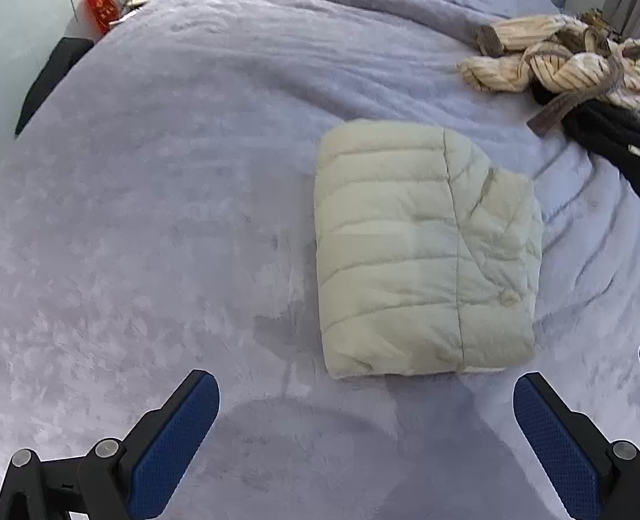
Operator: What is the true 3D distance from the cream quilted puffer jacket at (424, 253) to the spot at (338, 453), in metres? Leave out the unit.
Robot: 0.203
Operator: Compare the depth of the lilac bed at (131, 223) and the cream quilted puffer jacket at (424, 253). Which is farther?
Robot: lilac bed
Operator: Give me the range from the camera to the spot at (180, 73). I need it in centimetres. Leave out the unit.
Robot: 60.1
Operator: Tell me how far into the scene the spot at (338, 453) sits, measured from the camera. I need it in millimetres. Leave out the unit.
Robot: 293
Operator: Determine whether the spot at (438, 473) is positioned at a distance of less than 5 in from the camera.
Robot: no
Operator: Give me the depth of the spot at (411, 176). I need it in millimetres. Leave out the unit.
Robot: 338
